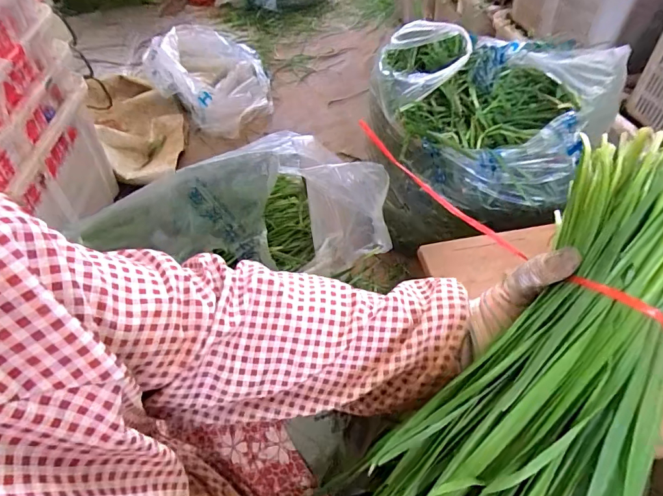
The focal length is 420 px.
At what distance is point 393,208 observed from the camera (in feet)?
3.419

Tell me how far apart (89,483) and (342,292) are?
205 mm

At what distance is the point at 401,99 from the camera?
0.816m

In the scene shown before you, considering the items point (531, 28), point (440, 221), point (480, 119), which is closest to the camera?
point (480, 119)

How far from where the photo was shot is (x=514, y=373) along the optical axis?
0.876 feet

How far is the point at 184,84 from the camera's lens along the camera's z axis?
4.810 ft

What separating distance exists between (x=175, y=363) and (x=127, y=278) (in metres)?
0.066

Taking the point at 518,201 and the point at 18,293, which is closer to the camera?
the point at 18,293

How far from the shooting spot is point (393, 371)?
0.319 meters

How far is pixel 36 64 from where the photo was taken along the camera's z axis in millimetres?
870

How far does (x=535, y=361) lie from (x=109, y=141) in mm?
1397

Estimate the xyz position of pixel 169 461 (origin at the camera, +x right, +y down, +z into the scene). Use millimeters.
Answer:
(-105, 139, 271)

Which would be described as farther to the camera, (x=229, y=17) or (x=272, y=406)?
(x=229, y=17)

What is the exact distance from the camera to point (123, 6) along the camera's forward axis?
2163 mm

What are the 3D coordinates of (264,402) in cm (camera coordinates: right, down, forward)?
(-5.4, 12.4, 33.6)

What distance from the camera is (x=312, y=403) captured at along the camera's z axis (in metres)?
0.331

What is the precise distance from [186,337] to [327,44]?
192.1 cm

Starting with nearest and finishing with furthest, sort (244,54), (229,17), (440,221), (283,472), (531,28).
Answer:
(283,472)
(440,221)
(531,28)
(244,54)
(229,17)

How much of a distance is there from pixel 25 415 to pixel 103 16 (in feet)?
8.432

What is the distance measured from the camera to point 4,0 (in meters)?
0.800

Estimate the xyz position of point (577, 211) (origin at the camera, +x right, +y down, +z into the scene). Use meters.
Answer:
(0.178, -0.027, 0.302)

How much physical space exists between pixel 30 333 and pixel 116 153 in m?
1.277

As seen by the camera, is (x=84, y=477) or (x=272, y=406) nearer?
(x=84, y=477)
